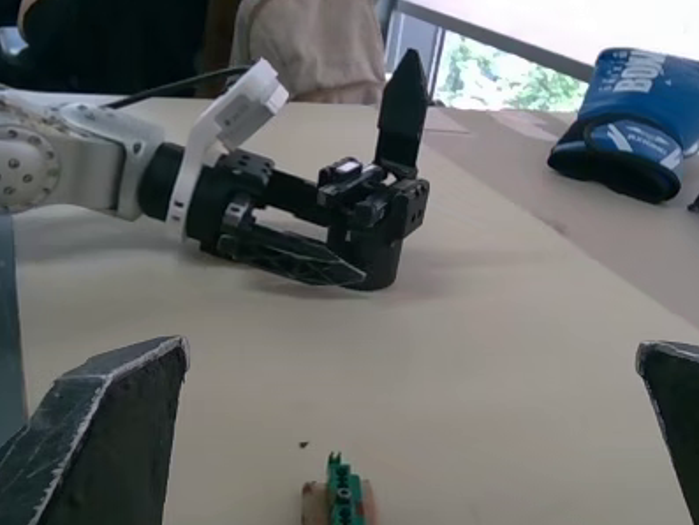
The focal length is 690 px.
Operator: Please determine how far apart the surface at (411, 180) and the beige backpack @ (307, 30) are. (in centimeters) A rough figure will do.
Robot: 60
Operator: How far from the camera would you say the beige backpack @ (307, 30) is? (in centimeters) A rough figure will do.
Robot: 95
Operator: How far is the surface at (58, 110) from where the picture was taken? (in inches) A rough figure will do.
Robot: 16
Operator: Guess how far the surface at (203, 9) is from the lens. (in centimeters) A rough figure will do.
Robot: 101
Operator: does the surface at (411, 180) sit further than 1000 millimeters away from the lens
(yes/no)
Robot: No
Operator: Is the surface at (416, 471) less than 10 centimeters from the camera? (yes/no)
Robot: No
